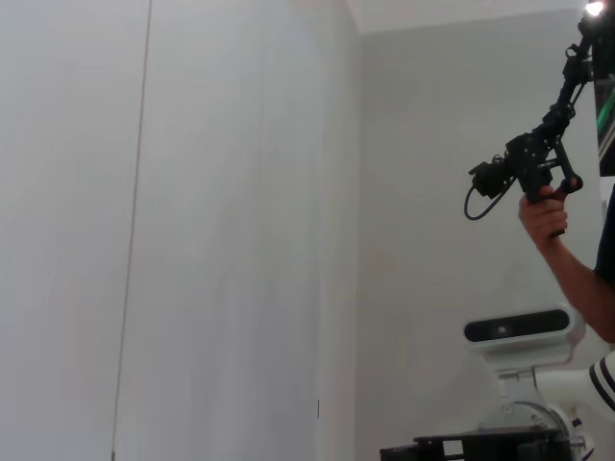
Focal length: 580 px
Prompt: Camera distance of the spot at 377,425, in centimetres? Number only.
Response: 152.8

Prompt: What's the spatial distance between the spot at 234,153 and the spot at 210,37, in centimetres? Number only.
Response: 17.4

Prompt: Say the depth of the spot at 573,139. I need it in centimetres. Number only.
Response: 149.7

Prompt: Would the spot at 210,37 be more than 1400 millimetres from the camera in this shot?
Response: No

